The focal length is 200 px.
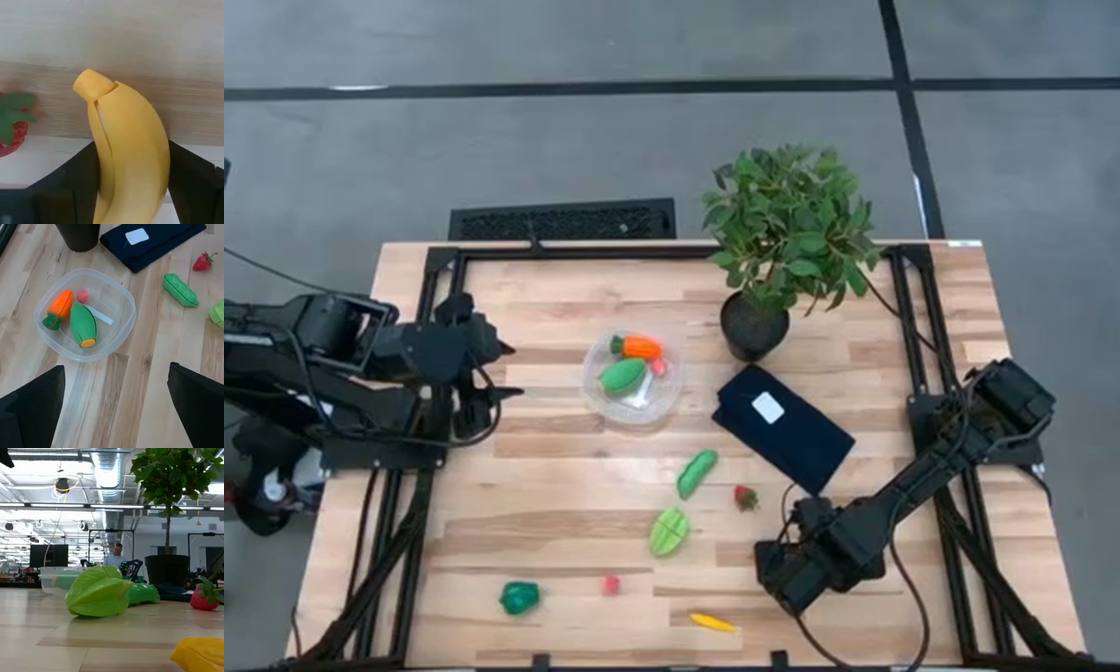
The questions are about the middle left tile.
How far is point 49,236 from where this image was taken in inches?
19.78

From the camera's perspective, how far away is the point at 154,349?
0.396 m

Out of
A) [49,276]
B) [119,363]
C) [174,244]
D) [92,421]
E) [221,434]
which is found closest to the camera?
[221,434]

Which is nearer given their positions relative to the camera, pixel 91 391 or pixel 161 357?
pixel 91 391

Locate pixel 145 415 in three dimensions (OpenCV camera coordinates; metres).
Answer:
(0.057, 0.139, 0.352)

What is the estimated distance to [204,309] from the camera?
1.404 ft

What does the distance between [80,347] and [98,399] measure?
0.103m

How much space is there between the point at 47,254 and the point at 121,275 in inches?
7.41

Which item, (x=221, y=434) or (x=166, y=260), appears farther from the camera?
(x=166, y=260)

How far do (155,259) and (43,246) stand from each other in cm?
27.6

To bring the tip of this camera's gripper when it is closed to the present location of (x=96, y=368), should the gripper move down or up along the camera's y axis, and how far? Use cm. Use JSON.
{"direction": "down", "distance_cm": 4.2}

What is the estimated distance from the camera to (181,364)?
0.386m

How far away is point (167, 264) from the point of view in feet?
1.544

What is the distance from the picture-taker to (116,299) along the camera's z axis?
433 mm

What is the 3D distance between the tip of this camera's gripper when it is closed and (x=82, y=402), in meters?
0.273

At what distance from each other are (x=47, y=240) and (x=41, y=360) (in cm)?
31.1

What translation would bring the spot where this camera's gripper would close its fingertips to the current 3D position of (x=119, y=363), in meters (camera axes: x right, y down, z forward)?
(0.011, 0.032, 0.275)

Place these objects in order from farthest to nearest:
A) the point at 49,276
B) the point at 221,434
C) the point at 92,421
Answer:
the point at 49,276
the point at 92,421
the point at 221,434

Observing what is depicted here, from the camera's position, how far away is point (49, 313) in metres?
0.379

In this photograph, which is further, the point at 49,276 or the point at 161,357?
the point at 49,276

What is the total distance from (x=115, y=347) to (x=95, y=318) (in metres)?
0.086

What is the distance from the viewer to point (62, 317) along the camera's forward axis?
0.384 metres

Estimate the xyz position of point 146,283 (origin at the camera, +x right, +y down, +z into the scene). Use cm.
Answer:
(7.5, -11.5, 45.1)

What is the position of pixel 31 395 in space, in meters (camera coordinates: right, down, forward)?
(-0.028, 0.021, 0.068)

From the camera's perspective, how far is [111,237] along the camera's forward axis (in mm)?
473

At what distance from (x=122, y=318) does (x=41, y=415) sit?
0.353m

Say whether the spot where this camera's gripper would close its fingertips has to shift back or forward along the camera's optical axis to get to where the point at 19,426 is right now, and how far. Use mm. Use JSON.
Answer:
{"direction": "back", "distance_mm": 53}
